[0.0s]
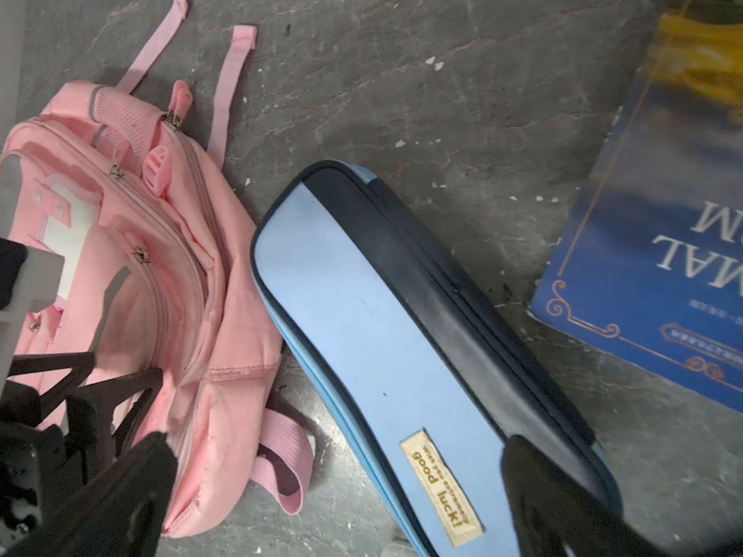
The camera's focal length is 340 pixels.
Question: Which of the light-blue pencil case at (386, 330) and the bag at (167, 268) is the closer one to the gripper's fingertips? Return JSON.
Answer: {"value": "light-blue pencil case"}

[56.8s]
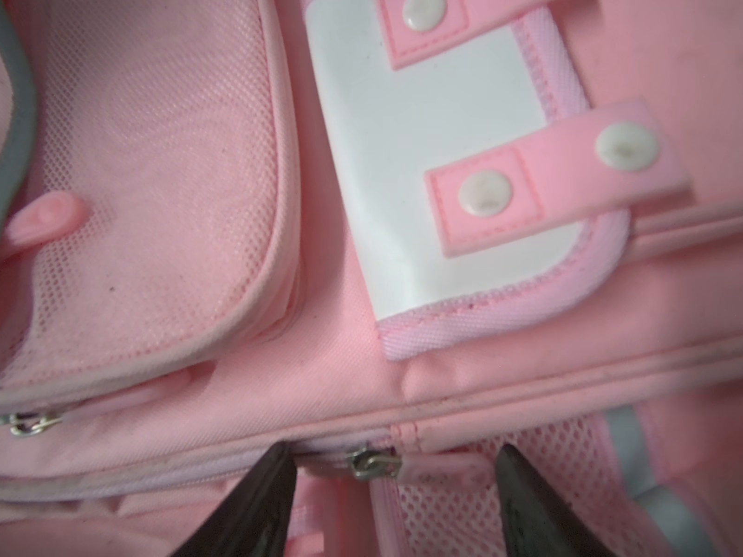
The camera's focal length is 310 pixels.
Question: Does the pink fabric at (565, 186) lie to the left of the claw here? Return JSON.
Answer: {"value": false}

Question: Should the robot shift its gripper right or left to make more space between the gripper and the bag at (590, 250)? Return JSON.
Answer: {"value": "left"}

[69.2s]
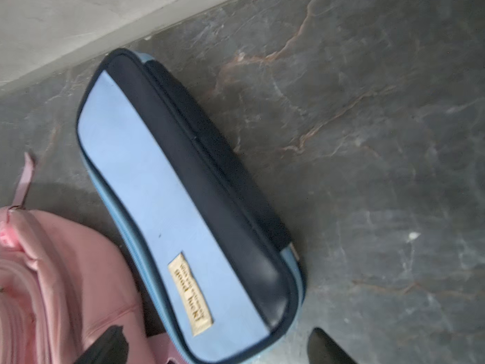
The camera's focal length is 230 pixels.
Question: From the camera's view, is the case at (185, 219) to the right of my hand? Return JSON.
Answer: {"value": false}

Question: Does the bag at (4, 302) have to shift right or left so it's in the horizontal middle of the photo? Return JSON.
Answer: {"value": "right"}

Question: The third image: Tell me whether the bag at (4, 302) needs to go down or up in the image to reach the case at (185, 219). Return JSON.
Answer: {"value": "up"}

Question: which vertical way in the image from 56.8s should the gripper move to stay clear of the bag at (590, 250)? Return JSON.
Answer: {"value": "down"}

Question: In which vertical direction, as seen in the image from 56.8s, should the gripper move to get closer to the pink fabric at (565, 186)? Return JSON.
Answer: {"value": "up"}

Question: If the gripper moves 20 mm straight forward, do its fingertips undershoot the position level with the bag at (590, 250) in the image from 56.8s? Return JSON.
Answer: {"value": false}

